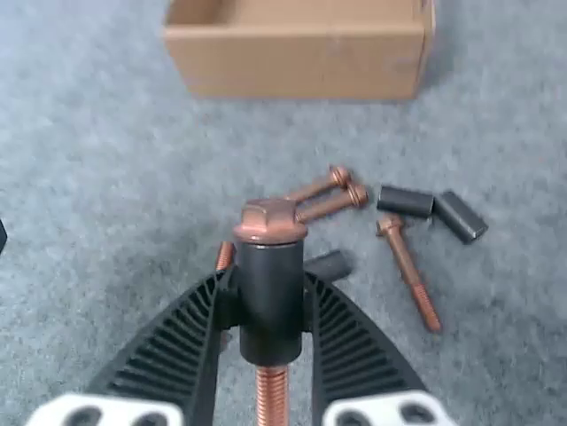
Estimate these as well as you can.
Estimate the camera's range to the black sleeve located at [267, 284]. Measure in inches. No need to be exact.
Looking through the camera, the black sleeve located at [267, 284] is about 5 inches away.

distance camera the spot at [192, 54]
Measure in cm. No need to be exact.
Along the camera's viewing axis, the spot at [192, 54] is 30 centimeters out.

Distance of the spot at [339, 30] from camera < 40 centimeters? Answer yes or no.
Yes.

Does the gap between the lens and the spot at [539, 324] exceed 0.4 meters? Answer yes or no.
No.

